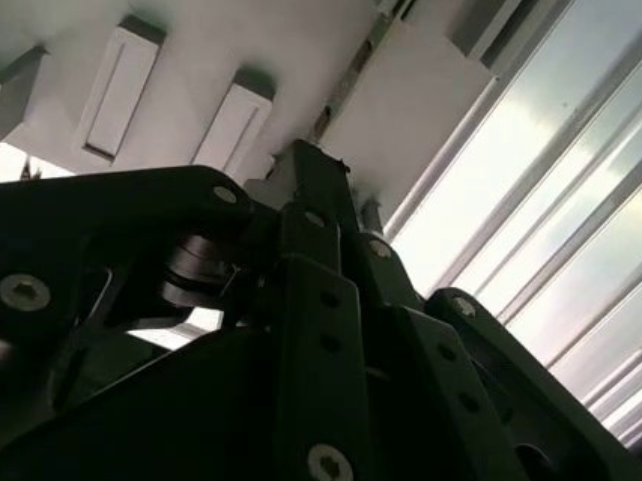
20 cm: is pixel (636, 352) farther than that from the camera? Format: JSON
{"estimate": true}
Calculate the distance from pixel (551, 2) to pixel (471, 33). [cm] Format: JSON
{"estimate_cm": 2.7}
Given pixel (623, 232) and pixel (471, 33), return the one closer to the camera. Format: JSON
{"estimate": "pixel (471, 33)"}
